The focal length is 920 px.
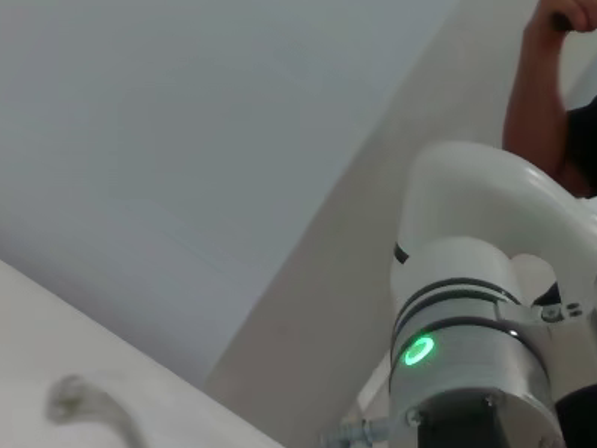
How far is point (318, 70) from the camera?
733 millimetres

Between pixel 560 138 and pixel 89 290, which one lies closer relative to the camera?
pixel 89 290

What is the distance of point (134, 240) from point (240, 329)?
4.56 inches

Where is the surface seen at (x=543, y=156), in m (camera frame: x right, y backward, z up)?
(0.286, -1.097, 0.080)

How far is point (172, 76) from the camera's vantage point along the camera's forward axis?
72.6cm

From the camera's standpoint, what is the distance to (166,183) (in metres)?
0.738

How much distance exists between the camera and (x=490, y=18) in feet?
4.442

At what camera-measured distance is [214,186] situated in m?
0.741

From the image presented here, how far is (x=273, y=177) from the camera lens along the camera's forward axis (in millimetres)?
743

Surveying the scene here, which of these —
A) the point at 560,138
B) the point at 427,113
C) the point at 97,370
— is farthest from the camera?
the point at 427,113

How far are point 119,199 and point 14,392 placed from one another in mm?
231

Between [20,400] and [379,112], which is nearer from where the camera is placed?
[20,400]

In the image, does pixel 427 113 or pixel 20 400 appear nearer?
pixel 20 400

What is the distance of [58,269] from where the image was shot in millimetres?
744

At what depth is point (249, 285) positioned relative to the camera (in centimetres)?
75.9

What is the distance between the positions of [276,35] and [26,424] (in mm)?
363

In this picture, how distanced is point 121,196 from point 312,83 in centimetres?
18.0

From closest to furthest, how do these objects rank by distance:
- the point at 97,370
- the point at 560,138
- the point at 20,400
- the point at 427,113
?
the point at 20,400 < the point at 97,370 < the point at 560,138 < the point at 427,113

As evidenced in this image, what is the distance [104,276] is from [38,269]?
2.13 inches

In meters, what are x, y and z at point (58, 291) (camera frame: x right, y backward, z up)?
(-0.197, -0.747, -0.056)

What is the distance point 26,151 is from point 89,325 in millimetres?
148

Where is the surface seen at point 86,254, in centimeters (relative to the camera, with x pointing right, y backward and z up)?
(-17.3, -74.3, -2.5)

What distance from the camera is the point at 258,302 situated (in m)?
0.767
